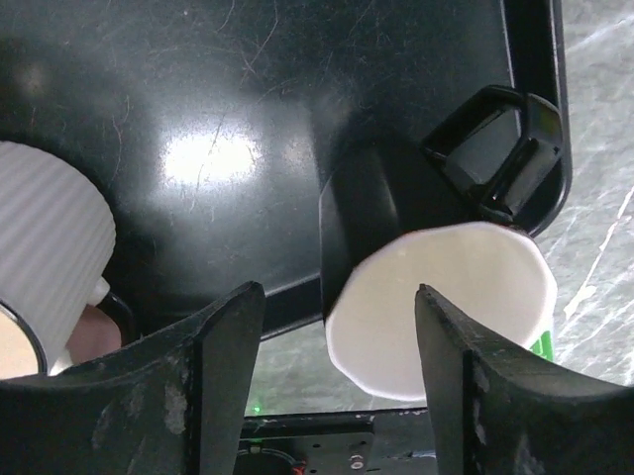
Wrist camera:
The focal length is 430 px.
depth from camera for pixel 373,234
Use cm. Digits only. 14.0
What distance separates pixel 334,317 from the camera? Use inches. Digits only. 5.6
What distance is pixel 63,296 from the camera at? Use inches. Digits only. 7.4
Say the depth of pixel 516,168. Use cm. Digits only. 12.8
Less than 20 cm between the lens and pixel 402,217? yep
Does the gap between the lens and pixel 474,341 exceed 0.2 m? nope
